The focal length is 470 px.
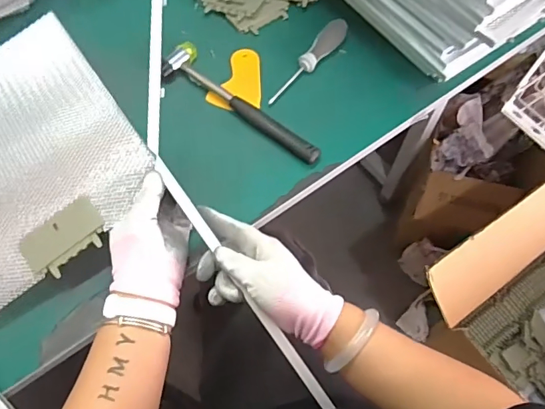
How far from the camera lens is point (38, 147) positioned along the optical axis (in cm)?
52.0

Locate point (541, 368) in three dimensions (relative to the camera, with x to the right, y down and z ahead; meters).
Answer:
(0.529, 0.327, 0.918)

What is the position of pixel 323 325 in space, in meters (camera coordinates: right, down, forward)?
(0.047, 0.116, 0.438)

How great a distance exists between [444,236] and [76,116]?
3.113 feet

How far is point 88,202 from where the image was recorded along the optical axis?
0.49 metres

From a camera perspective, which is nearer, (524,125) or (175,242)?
(175,242)

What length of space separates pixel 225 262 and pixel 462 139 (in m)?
0.88

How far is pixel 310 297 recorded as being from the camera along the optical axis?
1.450ft

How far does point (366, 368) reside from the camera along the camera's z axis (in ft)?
1.44

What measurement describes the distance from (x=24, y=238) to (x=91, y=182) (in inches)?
3.51

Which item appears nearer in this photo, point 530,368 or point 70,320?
point 70,320

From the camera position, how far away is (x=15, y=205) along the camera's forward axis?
0.49 meters

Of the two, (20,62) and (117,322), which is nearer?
(117,322)

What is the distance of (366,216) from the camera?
53.91 inches

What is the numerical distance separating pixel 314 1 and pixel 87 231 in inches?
17.92

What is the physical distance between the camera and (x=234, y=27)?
68.2 centimetres

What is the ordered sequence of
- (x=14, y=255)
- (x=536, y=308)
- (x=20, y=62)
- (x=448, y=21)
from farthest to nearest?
1. (x=536, y=308)
2. (x=20, y=62)
3. (x=448, y=21)
4. (x=14, y=255)

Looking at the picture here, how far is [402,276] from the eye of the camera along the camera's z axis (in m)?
1.31

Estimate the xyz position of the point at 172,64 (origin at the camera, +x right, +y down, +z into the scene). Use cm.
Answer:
(-13.2, -17.7, 63.1)

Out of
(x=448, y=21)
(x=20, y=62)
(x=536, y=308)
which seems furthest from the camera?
(x=536, y=308)

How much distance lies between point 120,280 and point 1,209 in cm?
16.4

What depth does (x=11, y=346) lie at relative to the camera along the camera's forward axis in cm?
46.7

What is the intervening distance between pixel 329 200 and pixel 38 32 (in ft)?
3.06
